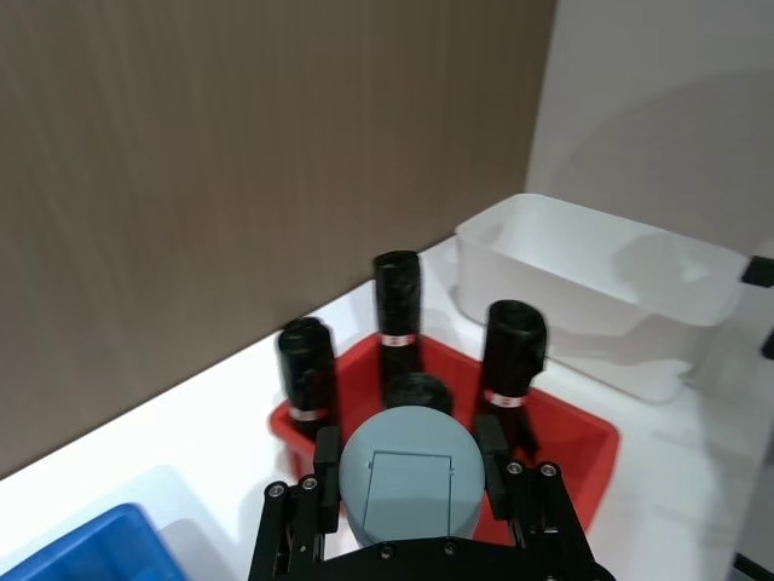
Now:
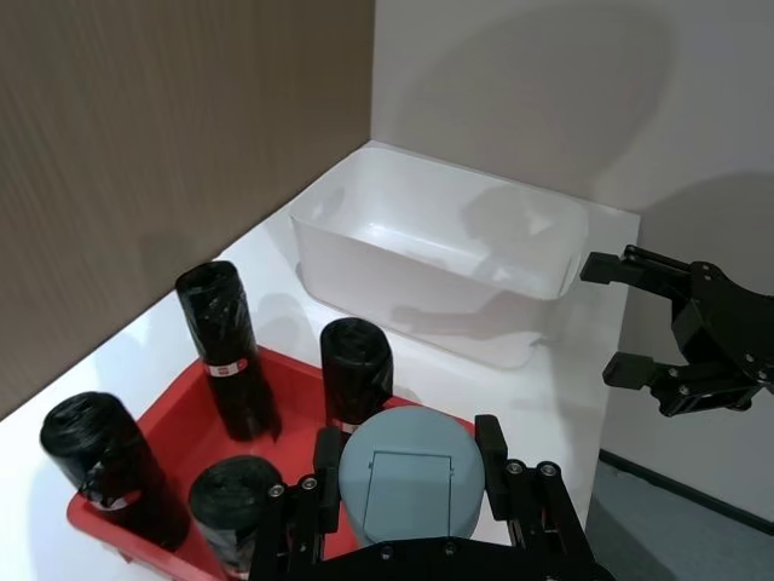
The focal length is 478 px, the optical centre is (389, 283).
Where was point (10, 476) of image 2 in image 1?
[217, 403]
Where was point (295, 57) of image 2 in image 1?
[472, 114]
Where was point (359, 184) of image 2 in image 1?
[515, 224]
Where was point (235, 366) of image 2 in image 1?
[405, 338]
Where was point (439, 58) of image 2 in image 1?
[601, 123]
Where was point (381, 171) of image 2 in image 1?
[537, 214]
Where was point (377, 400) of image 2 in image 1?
[529, 371]
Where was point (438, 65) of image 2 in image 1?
[599, 130]
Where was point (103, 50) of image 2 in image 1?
[340, 94]
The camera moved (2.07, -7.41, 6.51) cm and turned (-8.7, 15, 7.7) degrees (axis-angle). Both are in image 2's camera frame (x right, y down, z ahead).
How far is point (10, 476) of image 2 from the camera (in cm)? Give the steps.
Match in image 1: (217, 403)
Lens distortion: small
With the camera's turn undone = (217, 403) rotated by (8.7, -15, -7.7) degrees = (82, 372)
Disparity in y = 372 - 476 = -104 px
Pixels from centre = 372 - 283 = 89 px
Depth = (focal length * move down - pixels from centre * move ahead) / disparity = (478 * (-7.41) - 89 * 6.51) / (-104) = (-3541.98 - 579.39) / (-104) = -4121.37 / (-104) = 39.6 cm
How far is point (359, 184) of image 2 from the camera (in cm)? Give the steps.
Match in image 1: (515, 224)
Lens distortion: small
With the camera's turn undone = (515, 224) rotated by (8.7, -15, -7.7) degrees = (375, 143)
Disparity in y = 143 - 184 = -41 px
Pixels from centre = 143 - 283 = -140 px
Depth = (focal length * move down - pixels from centre * move ahead) / disparity = (478 * (-7.41) - (-140) * 6.51) / (-41) = (-3541.98 - (-911.4)) / (-41) = -2630.58 / (-41) = 64.2 cm
